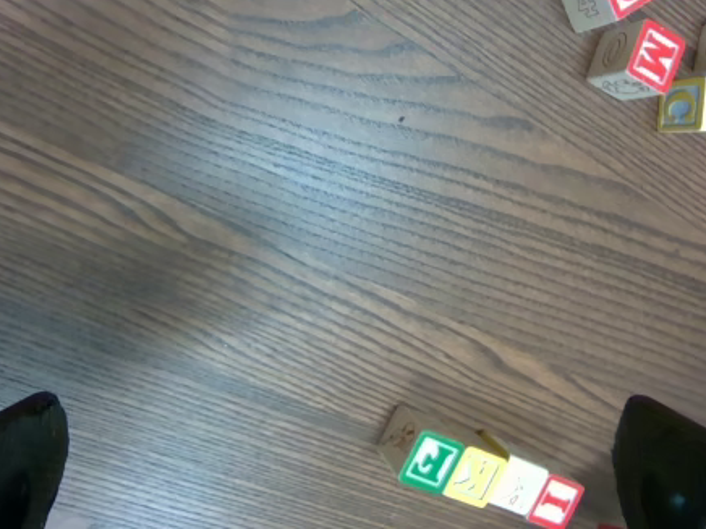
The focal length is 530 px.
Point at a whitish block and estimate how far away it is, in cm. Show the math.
Position in the image: (705, 101)
Opposite edges: (701, 78), (701, 131)
Apparent size = 131 - 78 = 53 px
Physical size ≈ 3.0 cm
Depth = focal length × physical size / apparent size = 530 × 3.0 / 53 = 30.0 cm
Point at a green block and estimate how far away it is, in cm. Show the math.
Position in the image: (438, 450)
Opposite edges: (419, 487), (443, 437)
Apparent size = √((443 - 419)² + (487 - 437)²) = 55 px
Physical size ≈ 2.9 cm
Depth = focal length × physical size / apparent size = 530 × 2.9 / 55 = 27.9 cm
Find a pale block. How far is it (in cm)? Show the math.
Position in the image: (635, 62)
Opposite edges: (599, 41), (673, 78)
Apparent size = √((673 - 599)² + (78 - 41)²) = 83 px
Physical size ≈ 4.3 cm
Depth = focal length × physical size / apparent size = 530 × 4.3 / 83 = 27.5 cm
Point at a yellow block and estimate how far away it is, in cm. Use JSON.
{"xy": [478, 474], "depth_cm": 28.1}
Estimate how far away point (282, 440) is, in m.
0.28
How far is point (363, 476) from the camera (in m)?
0.30
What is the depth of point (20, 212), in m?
0.23
